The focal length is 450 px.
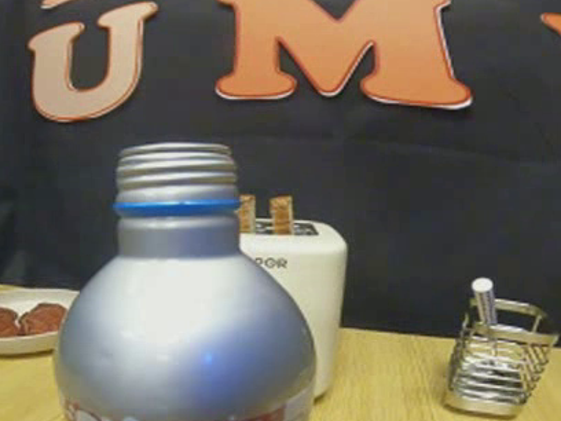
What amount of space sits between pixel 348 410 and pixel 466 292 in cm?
41.1

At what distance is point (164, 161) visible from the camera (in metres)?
0.099

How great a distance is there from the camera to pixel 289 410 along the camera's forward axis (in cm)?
9.5

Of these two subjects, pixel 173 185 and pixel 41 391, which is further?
pixel 41 391

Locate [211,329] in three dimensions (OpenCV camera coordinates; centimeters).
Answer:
(-1.4, 2.8, 8.9)

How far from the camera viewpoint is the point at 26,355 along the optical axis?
15.32 inches

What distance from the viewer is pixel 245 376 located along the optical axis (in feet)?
0.287

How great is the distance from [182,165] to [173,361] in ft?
0.160

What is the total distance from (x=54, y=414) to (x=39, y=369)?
0.099 metres

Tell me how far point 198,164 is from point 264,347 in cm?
4.9

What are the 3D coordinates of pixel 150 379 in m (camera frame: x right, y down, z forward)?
(-0.026, 0.038, 0.081)

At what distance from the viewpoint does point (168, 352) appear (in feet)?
0.276

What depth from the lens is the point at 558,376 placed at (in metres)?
0.412

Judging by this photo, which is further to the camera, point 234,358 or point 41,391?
point 41,391

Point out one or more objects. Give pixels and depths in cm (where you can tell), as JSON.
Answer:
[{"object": "white toaster", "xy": [312, 295]}, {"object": "wire rack", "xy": [497, 359]}, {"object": "silver bottle", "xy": [184, 398], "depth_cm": 8.1}]

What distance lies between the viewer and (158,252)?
0.096 metres

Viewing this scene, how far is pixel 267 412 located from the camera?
9.0cm
